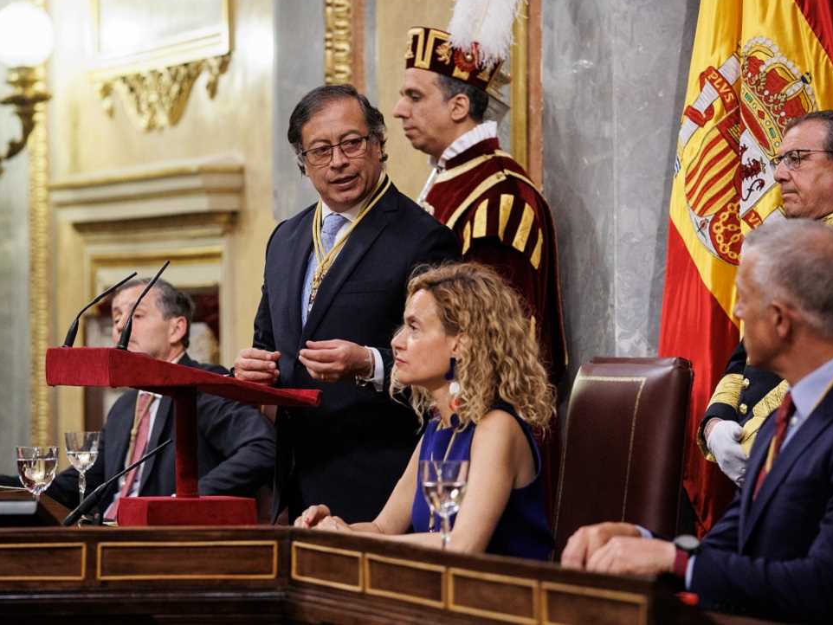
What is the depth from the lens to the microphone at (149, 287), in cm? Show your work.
Edge pixels: (165, 261), (121, 349)
Actual size across the line of sight ≈ 17.8 cm
Size in the image = √((165 - 121)² + (349 - 261)²) = 98 px
Focal length ≈ 3150 px
Depth = focal length × actual size / size in the image = 3150 × 17.8 / 98 = 572.1 cm
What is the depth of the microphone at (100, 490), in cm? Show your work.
Edge pixels: (69, 525), (167, 439)
Actual size across the line of sight ≈ 23.9 cm
Size in the image = √((167 - 69)² + (525 - 439)²) = 130 px
Depth = focal length × actual size / size in the image = 3150 × 23.9 / 130 = 579.1 cm
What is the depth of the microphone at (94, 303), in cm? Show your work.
Edge pixels: (132, 272), (64, 347)
Actual size across the line of sight ≈ 18.2 cm
Size in the image = √((132 - 64)² + (347 - 272)²) = 101 px
Depth = focal length × actual size / size in the image = 3150 × 18.2 / 101 = 567.6 cm
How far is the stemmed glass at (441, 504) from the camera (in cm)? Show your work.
Edge pixels: (444, 460), (444, 548)
Actual size across the line of sight ≈ 13.8 cm
Size in the image = 548 - 460 = 88 px
Depth = focal length × actual size / size in the image = 3150 × 13.8 / 88 = 494.0 cm
